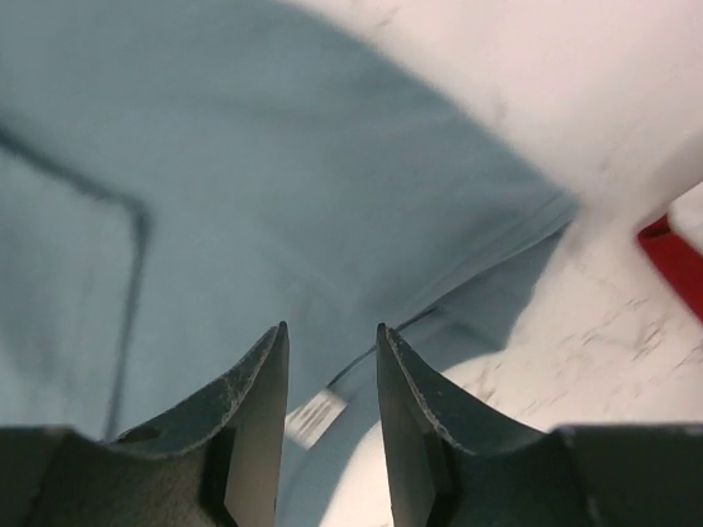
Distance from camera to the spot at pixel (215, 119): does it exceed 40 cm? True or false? false
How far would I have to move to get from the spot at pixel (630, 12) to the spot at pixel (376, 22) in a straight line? about 10.0 cm
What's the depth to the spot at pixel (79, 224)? about 20.9 cm
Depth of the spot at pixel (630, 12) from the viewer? about 19.8 cm
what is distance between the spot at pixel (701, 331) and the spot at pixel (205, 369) about 22.5 cm
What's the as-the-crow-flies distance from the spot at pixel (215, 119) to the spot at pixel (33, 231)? about 9.4 cm
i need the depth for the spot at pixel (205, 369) about 22.3 cm
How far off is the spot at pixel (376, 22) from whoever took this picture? about 19.6 cm
